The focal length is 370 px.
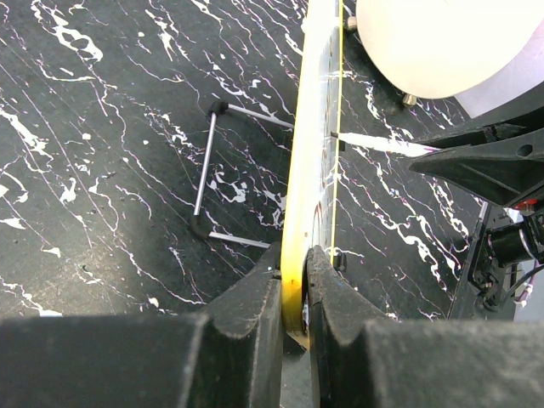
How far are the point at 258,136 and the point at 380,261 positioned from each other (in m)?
0.213

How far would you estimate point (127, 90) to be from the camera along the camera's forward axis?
0.361m

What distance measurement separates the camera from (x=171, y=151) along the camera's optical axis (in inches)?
14.23

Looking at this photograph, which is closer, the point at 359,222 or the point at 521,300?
the point at 359,222

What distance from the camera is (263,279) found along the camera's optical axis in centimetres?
10.4

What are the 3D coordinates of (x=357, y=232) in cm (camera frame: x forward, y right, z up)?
(44.8, 10.6, -3.5)

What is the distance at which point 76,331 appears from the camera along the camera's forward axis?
3.6cm

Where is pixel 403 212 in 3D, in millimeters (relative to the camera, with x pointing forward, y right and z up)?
(504, 185, -13)

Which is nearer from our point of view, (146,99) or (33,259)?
(33,259)

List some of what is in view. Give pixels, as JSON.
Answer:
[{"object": "thin metal wire stand", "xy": [206, 170]}]

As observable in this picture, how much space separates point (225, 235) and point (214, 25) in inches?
10.26

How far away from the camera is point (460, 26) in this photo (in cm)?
46.2

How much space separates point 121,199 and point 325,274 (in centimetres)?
26.2

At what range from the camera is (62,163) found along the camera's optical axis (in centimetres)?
31.0

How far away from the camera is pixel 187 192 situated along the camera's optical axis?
35.5 centimetres

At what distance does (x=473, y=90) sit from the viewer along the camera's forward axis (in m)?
0.690

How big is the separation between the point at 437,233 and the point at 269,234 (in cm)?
28.7

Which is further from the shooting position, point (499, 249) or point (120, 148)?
point (499, 249)
